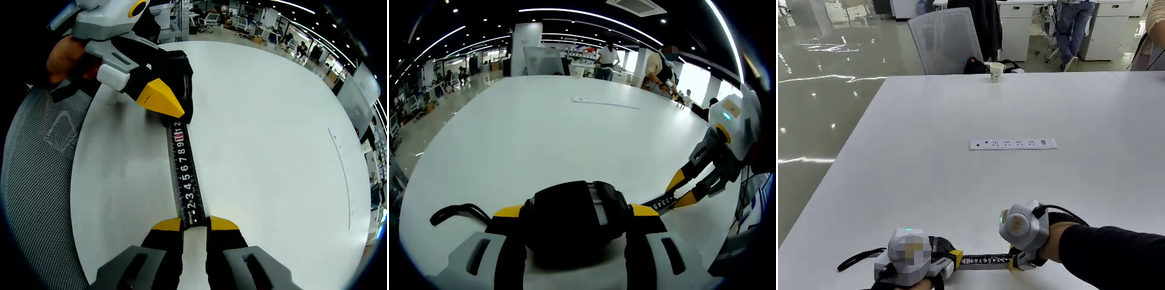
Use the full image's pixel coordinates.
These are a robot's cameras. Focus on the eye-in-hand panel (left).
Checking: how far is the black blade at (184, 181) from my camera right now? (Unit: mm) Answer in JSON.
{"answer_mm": 122}
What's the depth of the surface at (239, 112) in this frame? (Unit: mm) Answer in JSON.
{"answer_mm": 187}
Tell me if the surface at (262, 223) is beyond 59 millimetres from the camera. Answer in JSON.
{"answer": true}
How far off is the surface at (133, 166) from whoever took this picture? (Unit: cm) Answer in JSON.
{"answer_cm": 14.8}
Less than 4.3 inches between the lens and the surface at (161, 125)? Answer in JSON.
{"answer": false}
